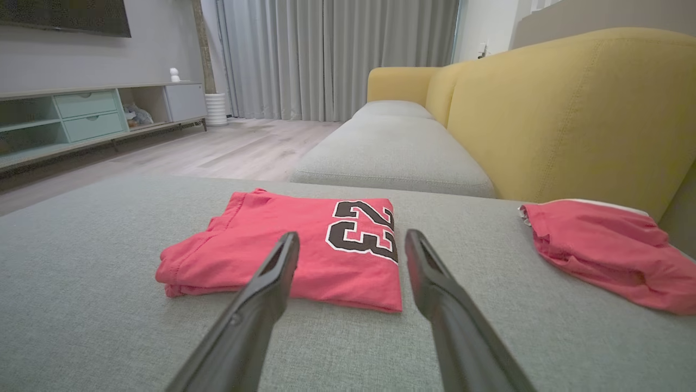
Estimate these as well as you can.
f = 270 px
Could you estimate how far the surface at (480, 369) is from the camera? Reply in plain English. -> Roughly 0.06 m from the viewpoint.
is the surface at (303, 78) nearer to camera compared to the surface at (202, 22)
Write 1 for yes and 0 for no. -> 0
which is deeper the surface at (541, 189) or the surface at (422, 32)
Reply in plain English. -> It would be the surface at (422, 32).
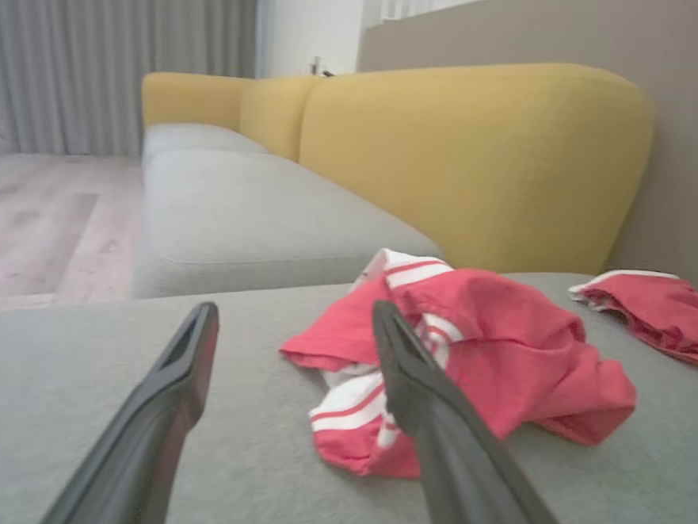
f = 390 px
Could you estimate how far the surface at (4, 165) is from the camera? Reply in plain English. -> Roughly 2.30 m from the viewpoint.
is the surface at (1, 82) nearer to camera compared to the surface at (658, 278)
Write 1 for yes and 0 for no. -> 0
which is deeper the surface at (617, 349) or the surface at (53, 425)
Reply in plain English. -> It would be the surface at (617, 349).
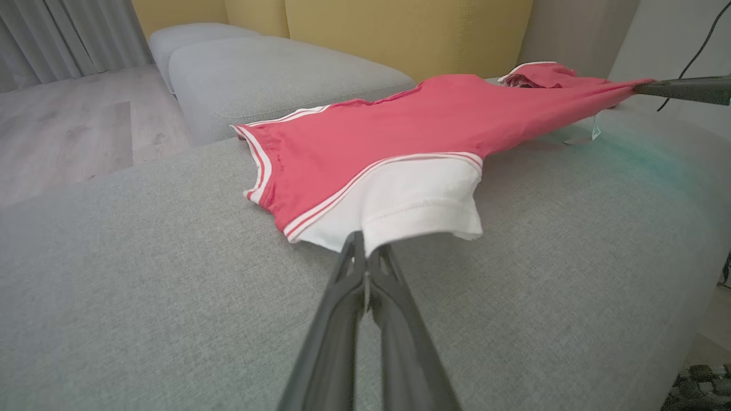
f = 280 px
Could you estimate how far the surface at (161, 315) is from the camera? Reply in plain English. -> Roughly 0.17 m from the viewpoint.
is the surface at (95, 281) nearer to camera compared to the surface at (641, 152)
Write 1 for yes and 0 for no. -> 1
which is deeper the surface at (195, 235) or the surface at (208, 50)
Reply in plain English. -> It would be the surface at (208, 50).
